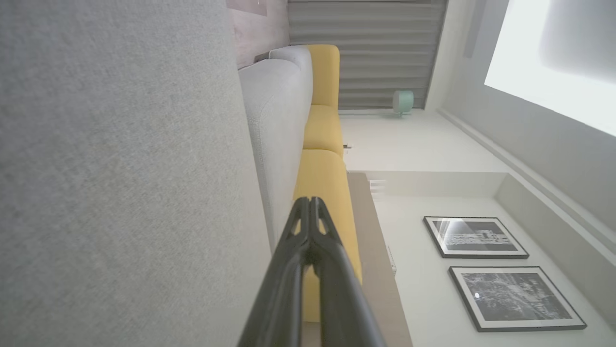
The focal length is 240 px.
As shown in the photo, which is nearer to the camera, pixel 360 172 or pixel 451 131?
pixel 360 172

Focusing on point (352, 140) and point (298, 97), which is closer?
point (298, 97)

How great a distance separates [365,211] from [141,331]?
1619 mm

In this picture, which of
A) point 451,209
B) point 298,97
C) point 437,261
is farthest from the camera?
point 451,209

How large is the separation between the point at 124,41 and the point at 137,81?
0.95 inches

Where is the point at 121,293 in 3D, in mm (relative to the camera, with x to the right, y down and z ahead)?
(-119, 71, 146)

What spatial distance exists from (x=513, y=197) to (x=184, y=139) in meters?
2.632

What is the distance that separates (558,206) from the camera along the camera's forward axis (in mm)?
1721

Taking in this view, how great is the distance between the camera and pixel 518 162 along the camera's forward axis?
2213 mm

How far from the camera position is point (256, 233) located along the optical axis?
41.8 cm

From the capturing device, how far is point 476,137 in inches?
106.17

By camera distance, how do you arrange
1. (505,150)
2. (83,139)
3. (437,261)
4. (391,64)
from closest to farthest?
(83,139), (437,261), (505,150), (391,64)

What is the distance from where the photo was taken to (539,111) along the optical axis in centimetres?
204.4

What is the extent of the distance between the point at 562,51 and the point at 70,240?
2829 millimetres

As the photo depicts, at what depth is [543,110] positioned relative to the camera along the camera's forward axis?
2008 millimetres

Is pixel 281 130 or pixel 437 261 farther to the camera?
pixel 437 261

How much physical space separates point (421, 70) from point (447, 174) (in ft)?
6.634

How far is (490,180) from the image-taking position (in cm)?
216.6

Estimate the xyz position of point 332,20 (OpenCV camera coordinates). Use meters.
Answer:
(0.346, -2.197, 3.135)

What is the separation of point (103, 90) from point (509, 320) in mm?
1784

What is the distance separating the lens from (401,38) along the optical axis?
10.425 ft

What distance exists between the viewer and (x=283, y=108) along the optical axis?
2.826 ft

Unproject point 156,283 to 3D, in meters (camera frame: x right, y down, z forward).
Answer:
(-0.114, 0.076, 0.175)
